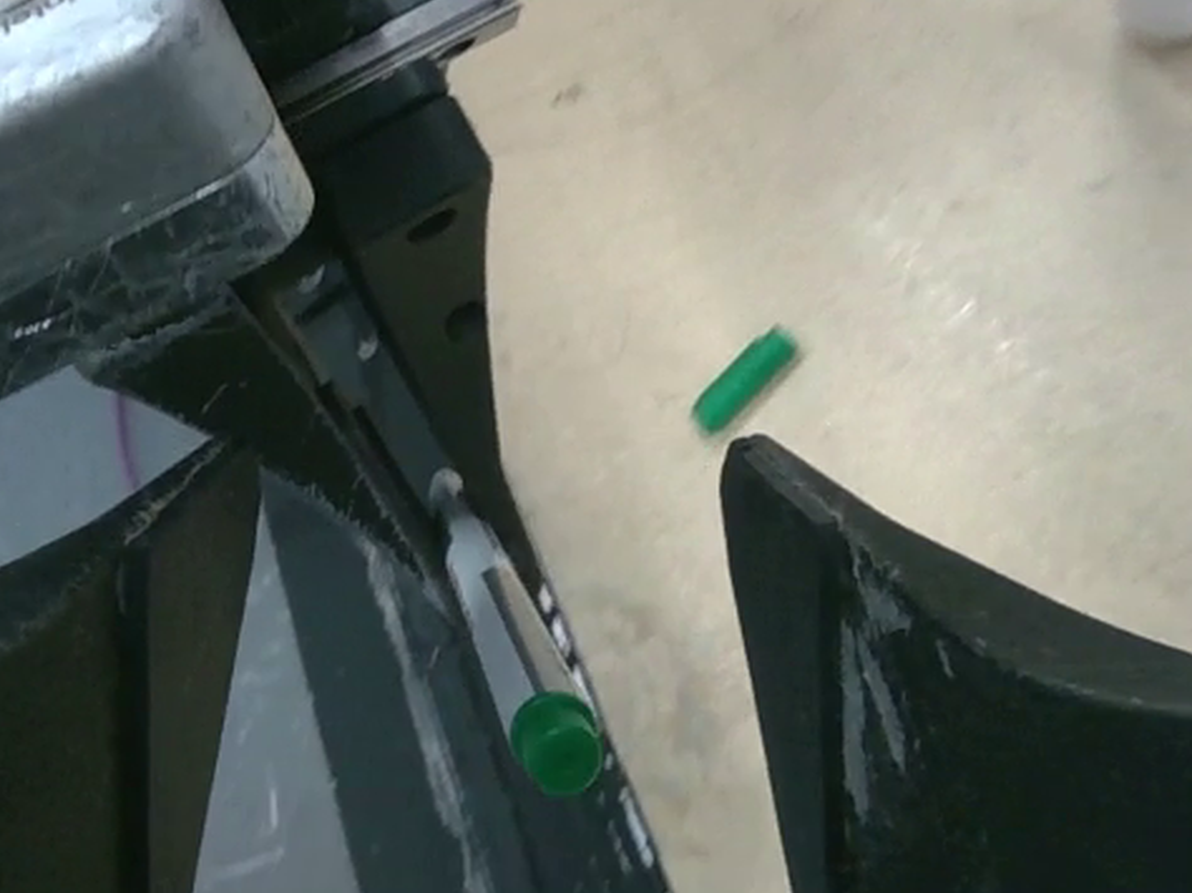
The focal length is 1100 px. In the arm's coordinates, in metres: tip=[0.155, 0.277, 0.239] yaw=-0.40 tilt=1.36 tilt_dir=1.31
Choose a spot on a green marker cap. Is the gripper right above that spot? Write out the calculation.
Green marker cap: pixel (551, 733)
Spot straight below the gripper: (489, 533)
Gap right in the picture ≈ 0.011 m
Gap up in the picture ≈ -0.028 m
Picture right, in the arm's axes = (cos(yaw), sin(yaw)) = (cos(-0.40), sin(-0.40)) = (0.921, -0.389)
Picture up, in the arm's axes = (-sin(yaw), cos(yaw)) = (0.389, 0.921)
Move = gap right · picture right + gap up · picture up = 0.011 · (0.921, -0.389) + (-0.028) · (0.389, 0.921) = (-0.001, -0.030) m
Target = tip + move = (0.155, 0.277) + (-0.001, -0.030) = (0.154, 0.247) m
Distance to move = √((-0.001)² + (-0.030)²) = 0.030 m
Lined up (within 0.02 m)? 0.030 ≥ 0.02, so no
